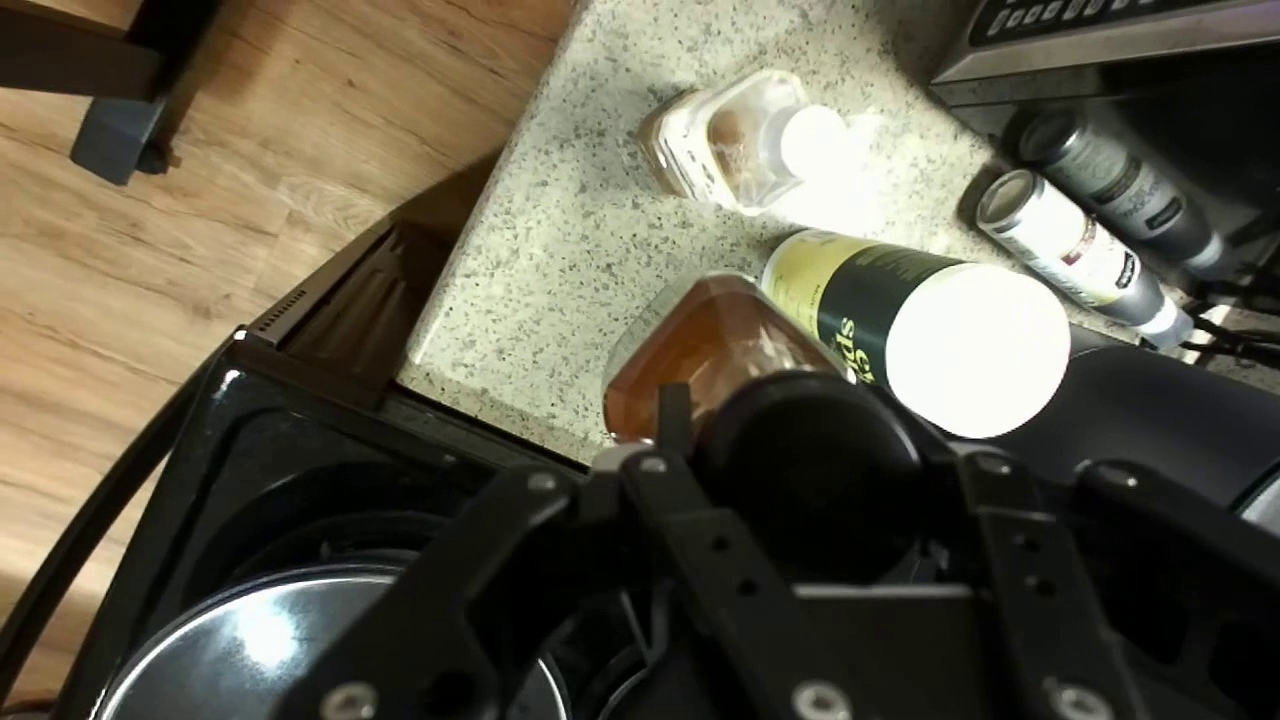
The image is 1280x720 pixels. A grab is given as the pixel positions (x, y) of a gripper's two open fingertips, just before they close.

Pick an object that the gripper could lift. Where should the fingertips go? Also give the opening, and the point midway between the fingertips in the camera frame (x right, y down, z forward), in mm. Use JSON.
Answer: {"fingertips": [[724, 218], [822, 64]], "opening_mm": 79, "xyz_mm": [57, -98, 328]}

